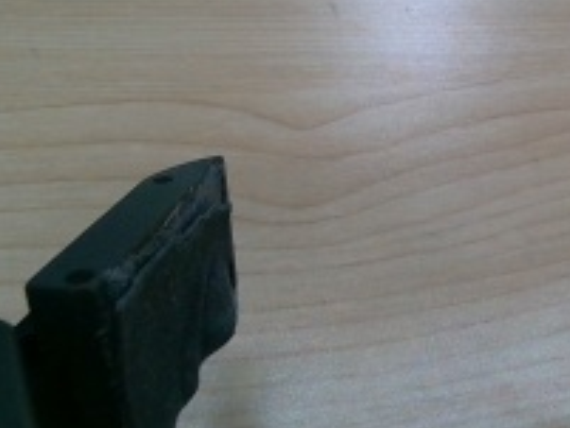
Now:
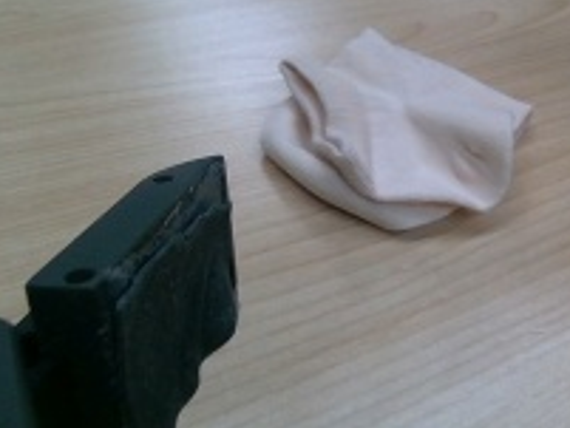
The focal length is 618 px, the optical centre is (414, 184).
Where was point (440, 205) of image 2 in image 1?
out of view
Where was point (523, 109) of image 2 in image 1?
out of view
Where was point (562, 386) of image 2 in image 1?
out of view
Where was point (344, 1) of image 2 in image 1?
out of view
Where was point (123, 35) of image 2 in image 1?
out of view
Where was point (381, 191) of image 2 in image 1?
out of view
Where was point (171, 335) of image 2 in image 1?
on the gripper
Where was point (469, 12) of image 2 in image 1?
out of view
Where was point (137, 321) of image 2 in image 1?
on the gripper
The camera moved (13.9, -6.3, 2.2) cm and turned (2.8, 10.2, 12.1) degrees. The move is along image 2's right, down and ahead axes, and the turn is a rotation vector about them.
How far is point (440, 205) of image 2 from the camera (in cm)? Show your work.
In image 1: out of view, so can't triangulate
Depth by eye: about 20.8 cm
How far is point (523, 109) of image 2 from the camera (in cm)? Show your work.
In image 1: out of view, so can't triangulate
Depth by eye: about 24.7 cm
